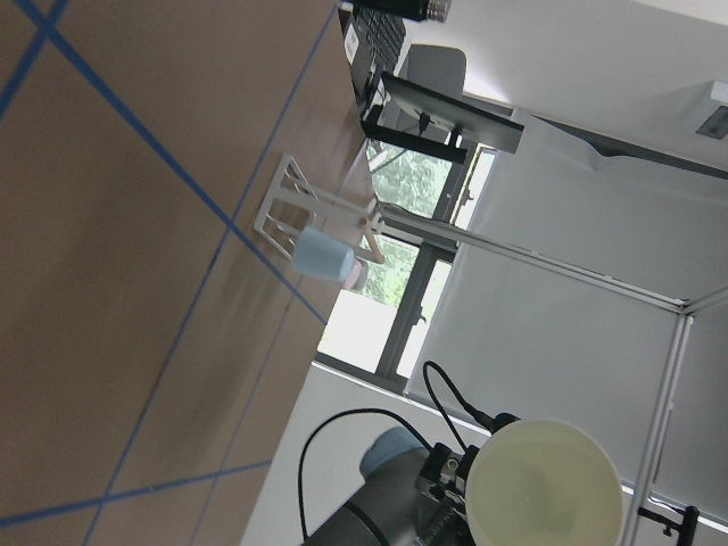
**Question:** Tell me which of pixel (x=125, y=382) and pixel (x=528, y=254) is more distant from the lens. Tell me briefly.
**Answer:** Pixel (x=528, y=254).

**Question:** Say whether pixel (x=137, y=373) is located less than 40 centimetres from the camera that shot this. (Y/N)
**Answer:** N

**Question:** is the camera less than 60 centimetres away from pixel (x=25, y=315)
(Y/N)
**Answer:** Y

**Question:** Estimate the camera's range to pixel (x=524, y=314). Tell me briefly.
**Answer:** Around 173.7 centimetres.

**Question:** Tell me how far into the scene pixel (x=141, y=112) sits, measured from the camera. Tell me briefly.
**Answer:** Maybe 48.5 centimetres.

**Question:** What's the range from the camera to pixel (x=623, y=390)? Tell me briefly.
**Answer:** About 164.2 centimetres.

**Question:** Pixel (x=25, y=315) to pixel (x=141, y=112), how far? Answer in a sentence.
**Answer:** I'd say 20.4 centimetres.

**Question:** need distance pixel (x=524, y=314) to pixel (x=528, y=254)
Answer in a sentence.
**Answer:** I get 20.4 centimetres.

